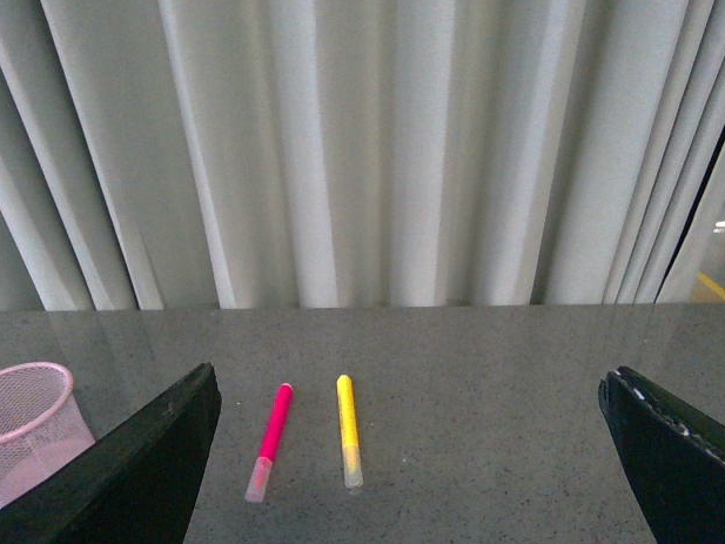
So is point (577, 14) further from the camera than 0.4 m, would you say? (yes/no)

yes

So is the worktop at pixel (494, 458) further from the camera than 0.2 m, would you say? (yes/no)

yes

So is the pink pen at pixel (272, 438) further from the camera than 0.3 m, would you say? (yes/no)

yes

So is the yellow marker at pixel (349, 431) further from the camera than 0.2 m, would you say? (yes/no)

yes

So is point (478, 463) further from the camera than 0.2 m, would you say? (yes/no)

yes

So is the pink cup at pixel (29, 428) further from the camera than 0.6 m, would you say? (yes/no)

no

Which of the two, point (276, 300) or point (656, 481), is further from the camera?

point (276, 300)

